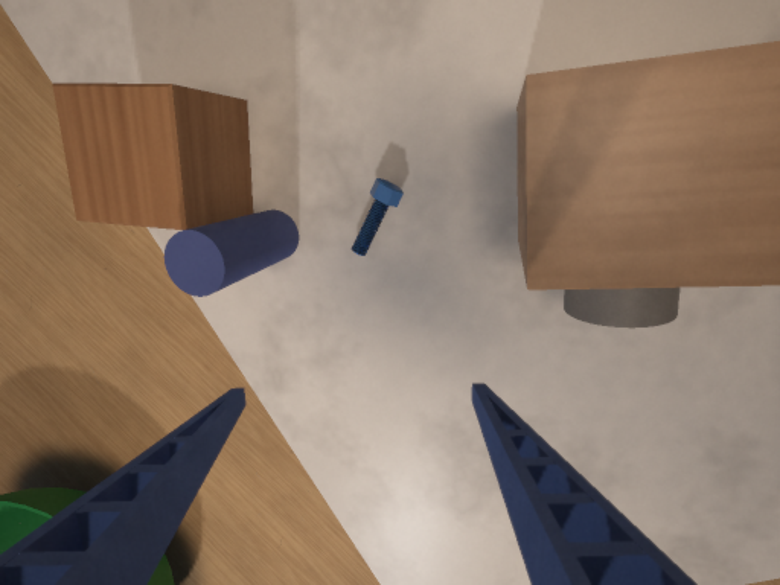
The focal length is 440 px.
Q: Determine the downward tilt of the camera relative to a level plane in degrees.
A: 68
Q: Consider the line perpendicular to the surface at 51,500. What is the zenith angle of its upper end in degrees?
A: 67
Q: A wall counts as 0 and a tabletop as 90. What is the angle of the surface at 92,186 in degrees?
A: 90
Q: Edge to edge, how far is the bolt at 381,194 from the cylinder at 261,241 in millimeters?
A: 30
